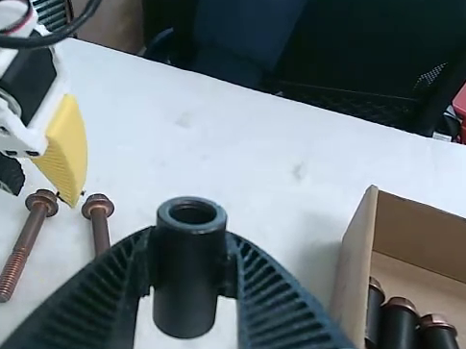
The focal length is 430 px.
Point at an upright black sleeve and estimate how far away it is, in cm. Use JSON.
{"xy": [189, 262], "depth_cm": 12.1}
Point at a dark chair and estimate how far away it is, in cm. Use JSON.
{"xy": [309, 7], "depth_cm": 52.3}
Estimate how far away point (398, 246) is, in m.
0.289
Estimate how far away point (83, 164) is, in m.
0.207
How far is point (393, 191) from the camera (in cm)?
36.1
